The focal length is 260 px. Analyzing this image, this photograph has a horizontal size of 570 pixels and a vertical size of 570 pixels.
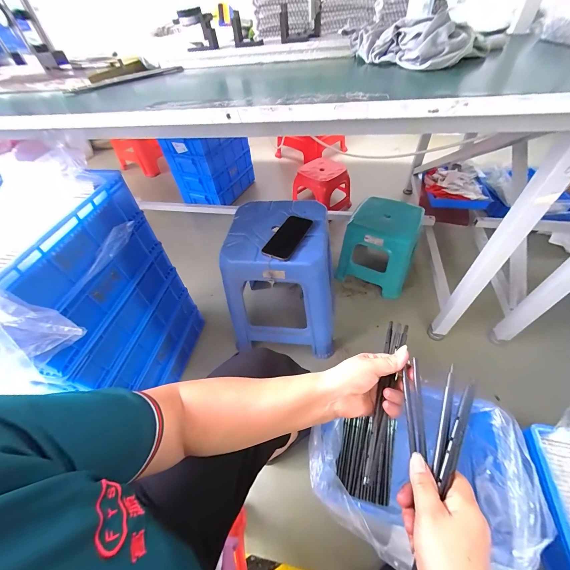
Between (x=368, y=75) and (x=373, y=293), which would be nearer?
(x=368, y=75)

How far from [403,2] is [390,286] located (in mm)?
817

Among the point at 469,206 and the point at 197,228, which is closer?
the point at 469,206

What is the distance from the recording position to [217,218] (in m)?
1.330

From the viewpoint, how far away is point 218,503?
0.394m

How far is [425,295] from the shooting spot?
1.016m

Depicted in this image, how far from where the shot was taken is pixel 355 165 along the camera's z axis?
1499 mm

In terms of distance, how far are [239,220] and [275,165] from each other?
53.81 inches

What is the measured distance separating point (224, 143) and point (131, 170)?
124.0 cm

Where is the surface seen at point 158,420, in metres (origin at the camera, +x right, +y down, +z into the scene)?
(-0.139, 0.149, 0.282)

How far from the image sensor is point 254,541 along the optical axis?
623 mm

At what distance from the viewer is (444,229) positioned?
51.38 inches

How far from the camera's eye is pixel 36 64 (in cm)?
73.3

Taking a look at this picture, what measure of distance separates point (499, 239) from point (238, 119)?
614 millimetres

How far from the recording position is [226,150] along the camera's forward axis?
133.0 cm

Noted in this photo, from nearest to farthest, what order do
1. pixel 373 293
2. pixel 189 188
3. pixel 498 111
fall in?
pixel 498 111
pixel 373 293
pixel 189 188

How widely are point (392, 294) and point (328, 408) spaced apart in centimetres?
78.4

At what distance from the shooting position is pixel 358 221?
935 mm

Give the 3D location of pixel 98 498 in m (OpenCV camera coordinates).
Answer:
(-0.138, 0.158, 0.190)

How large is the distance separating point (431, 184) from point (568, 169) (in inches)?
29.92

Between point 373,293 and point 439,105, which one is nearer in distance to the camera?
point 439,105

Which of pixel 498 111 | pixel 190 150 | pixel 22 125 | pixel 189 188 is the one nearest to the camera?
pixel 498 111

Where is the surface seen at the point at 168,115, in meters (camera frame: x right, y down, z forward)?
(-0.188, -0.272, 0.412)
